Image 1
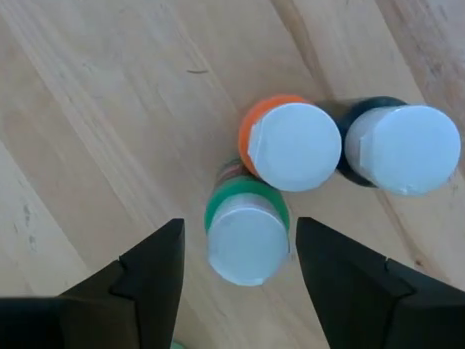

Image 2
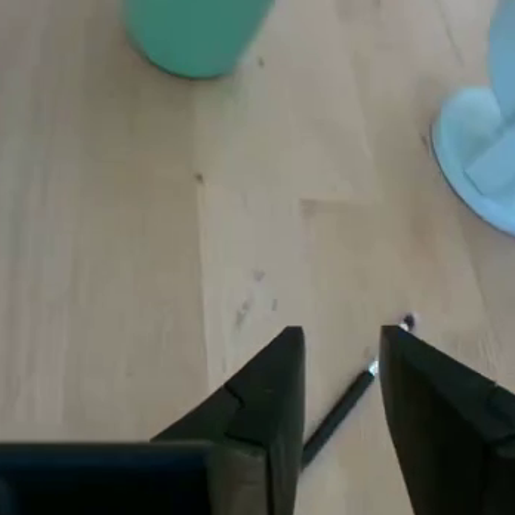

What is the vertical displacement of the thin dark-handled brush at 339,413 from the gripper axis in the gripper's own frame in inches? 2.4 inches down
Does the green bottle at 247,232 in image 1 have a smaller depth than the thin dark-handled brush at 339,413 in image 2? Yes
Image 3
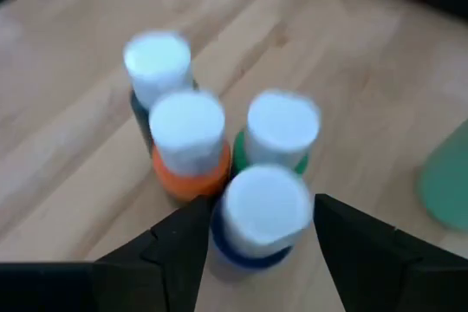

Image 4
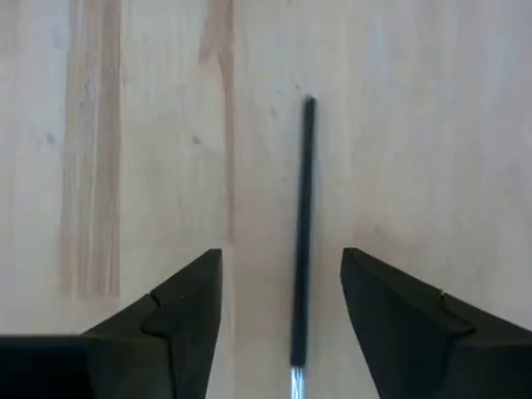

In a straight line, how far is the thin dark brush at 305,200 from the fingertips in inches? Approximately 1.5 inches
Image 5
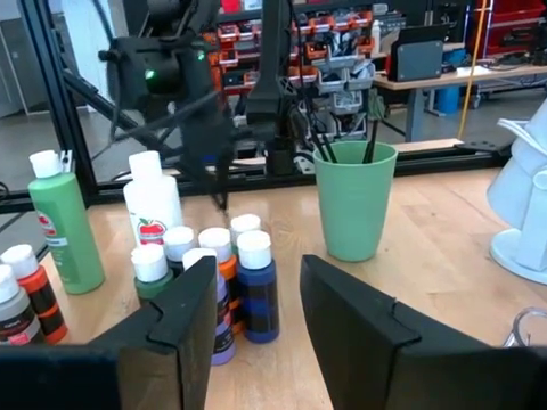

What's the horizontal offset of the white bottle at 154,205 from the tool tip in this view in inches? 2.8 inches to the left
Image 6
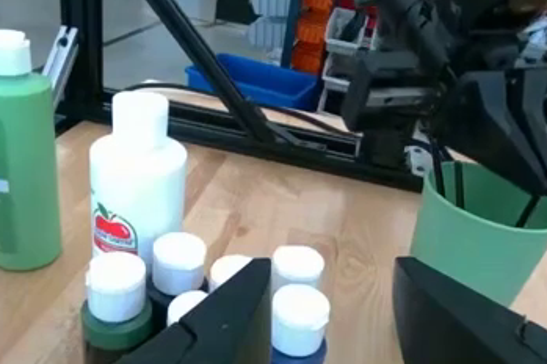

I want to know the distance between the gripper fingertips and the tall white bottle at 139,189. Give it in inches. Approximately 6.5 inches
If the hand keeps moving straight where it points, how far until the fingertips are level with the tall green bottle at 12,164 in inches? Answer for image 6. Approximately 8.4 inches
